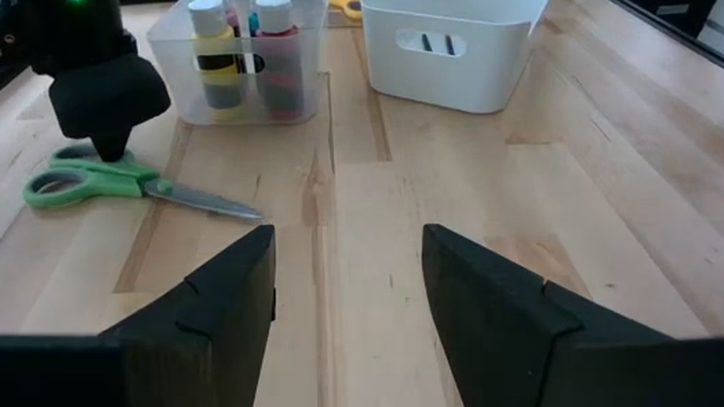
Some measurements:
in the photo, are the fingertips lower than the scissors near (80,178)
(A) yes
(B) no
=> A
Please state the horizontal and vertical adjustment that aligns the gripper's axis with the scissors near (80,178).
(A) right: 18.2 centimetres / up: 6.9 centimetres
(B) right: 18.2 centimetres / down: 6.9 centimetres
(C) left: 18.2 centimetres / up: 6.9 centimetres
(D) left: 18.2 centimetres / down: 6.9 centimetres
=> D
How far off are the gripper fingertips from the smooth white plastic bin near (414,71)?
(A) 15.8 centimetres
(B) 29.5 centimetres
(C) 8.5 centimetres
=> B
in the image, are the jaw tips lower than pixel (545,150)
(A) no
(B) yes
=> B
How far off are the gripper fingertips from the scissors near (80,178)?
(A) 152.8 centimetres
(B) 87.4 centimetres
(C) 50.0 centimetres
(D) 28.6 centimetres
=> D
